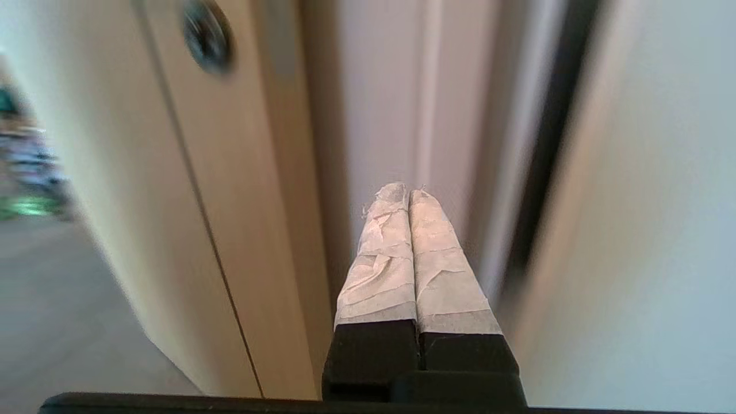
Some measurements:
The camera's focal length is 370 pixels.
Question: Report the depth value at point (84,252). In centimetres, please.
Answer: The camera is 176.7 cm from point (84,252).

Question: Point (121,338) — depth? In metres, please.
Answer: It's roughly 1.267 m from the lens.

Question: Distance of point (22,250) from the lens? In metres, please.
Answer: Roughly 1.773 m from the viewpoint.

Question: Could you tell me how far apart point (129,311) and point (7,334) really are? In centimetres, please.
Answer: Best guess: 37.7 cm.

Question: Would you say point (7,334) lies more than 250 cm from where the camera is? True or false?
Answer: False

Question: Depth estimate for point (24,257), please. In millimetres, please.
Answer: 1723 mm, roughly.

